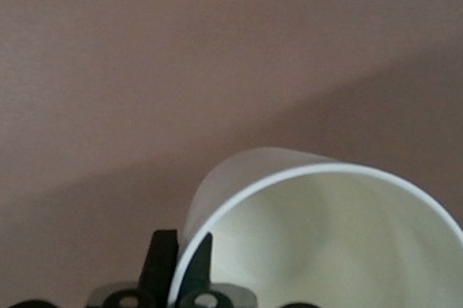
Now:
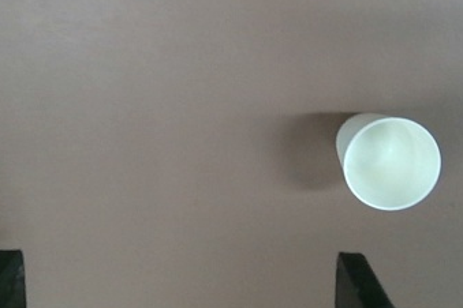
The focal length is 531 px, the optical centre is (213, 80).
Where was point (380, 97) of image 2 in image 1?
[215, 59]
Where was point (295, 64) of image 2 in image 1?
[55, 45]
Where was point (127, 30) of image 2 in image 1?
out of view
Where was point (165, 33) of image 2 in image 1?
out of view
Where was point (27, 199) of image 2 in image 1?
out of view
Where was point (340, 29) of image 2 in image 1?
out of view
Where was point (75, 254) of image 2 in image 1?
out of view
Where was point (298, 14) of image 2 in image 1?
out of view
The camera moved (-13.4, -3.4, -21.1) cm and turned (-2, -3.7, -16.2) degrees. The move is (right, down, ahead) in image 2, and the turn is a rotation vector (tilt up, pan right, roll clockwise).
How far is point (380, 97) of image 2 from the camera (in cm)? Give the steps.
Same point in image 1: (215, 59)
Lens distortion: small
With the camera's turn undone = (215, 59) rotated by (2, 3.7, 16.2) degrees = (257, 47)
Parallax in x = 257 - 380 = -123 px
Pixels from centre = 257 - 213 = 44 px
Depth = (focal length * move right - pixels from centre * move ahead) / parallax = (531 * (-13.4) - 44 * (-21.1)) / (-123) = (-7115.4 - (-928.4)) / (-123) = -6187 / (-123) = 50.3 cm
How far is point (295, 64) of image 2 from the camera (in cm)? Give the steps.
Same point in image 1: (55, 45)
Lens distortion: small
With the camera's turn undone = (55, 45) rotated by (2, 3.7, 16.2) degrees = (109, -10)
Parallax in x = 109 - 295 = -186 px
Pixels from centre = 109 - 213 = -104 px
Depth = (focal length * move right - pixels from centre * move ahead) / parallax = (531 * (-13.4) - (-104) * (-21.1)) / (-186) = (-7115.4 - 2194.4) / (-186) = -9309.8 / (-186) = 50.1 cm
